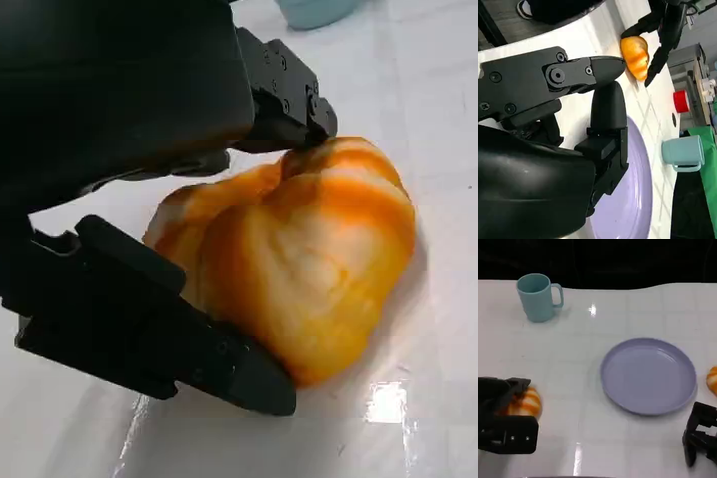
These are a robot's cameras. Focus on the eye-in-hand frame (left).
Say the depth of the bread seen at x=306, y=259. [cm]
Roughly 11.9 cm.
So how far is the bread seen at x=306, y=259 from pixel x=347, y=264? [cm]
Close to 1.2 cm.
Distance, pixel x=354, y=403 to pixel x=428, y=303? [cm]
Approximately 4.2 cm.
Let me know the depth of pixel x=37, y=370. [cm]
Roughly 18.5 cm.
